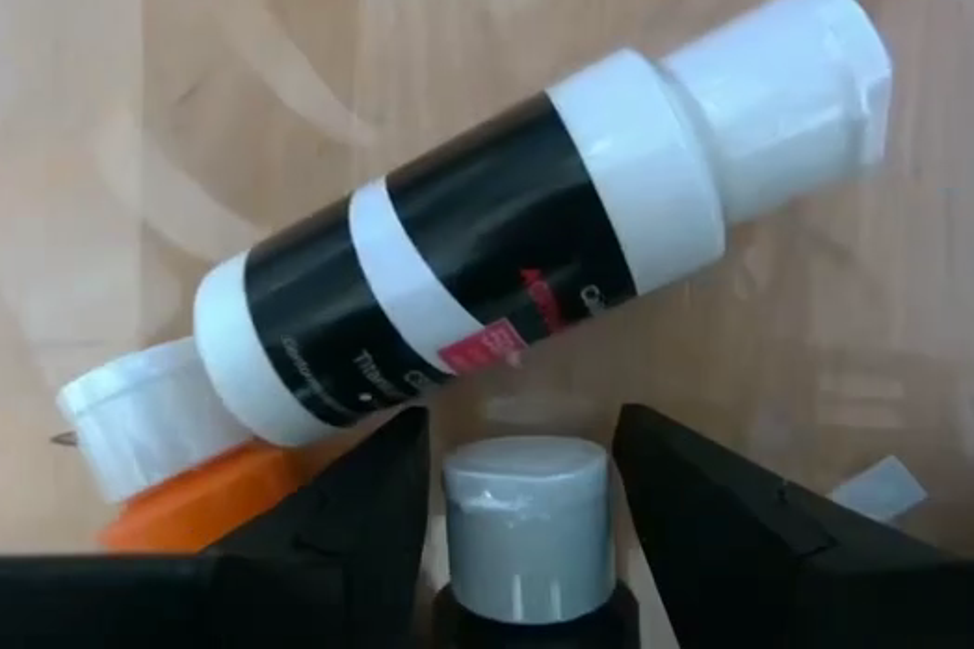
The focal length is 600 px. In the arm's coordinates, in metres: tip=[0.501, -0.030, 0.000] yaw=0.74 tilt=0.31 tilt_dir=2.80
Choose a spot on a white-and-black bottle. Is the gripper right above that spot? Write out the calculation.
White-and-black bottle: pixel (480, 259)
Going straight down, the gripper lands at: (521, 425)
Error right in the image ≈ -0.003 m
Error up in the image ≈ 0.029 m
Image right, in the arm's axes = (cos(yaw), sin(yaw)) = (cos(0.74), sin(0.74)) = (0.738, 0.674)
Image up, in the arm's axes = (-sin(yaw), cos(yaw)) = (-0.674, 0.738)
Move = error right * image right + error up * image up = -0.003 * (0.738, 0.674) + 0.029 * (-0.674, 0.738) = (-0.022, 0.019) m
Goal = tip + move = (0.501, -0.030) + (-0.022, 0.019) = (0.479, -0.011) m
Distance to move = sqrt((-0.022)^2 + 0.019^2) = 0.029 m
Lined up (within 0.02 m)? 0.029 >= 0.02, so no
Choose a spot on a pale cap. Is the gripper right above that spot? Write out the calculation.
Pale cap: pixel (517, 510)
Going straight down, the gripper lands at: (521, 425)
Error right in the image ≈ 0.000 m
Error up in the image ≈ -0.007 m
Image right, in the arm's axes = (cos(yaw), sin(yaw)) = (cos(0.74), sin(0.74)) = (0.738, 0.674)
Image up, in the arm's axes = (-sin(yaw), cos(yaw)) = (-0.674, 0.738)
Move = error right * image right + error up * image up = 0.000 * (0.738, 0.674) + (-0.007) * (-0.674, 0.738) = (0.005, -0.005) m
Goal = tip + move = (0.501, -0.030) + (0.005, -0.005) = (0.506, -0.035) m
Distance to move = sqrt(0.005^2 + (-0.005)^2) = 0.007 m
Lined up (within 0.02 m)? 0.007 < 0.02, so yes
